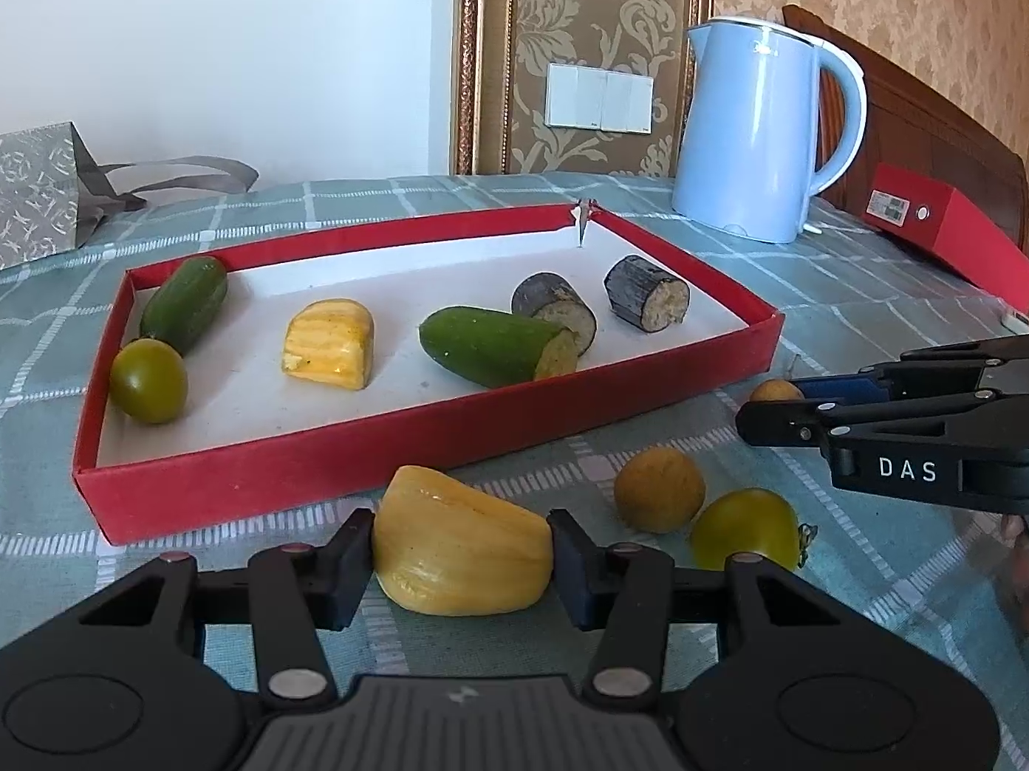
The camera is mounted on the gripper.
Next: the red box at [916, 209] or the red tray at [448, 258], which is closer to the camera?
The red tray
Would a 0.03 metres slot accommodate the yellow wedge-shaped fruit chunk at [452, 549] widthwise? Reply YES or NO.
NO
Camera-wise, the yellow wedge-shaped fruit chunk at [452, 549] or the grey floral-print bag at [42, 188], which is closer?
The yellow wedge-shaped fruit chunk
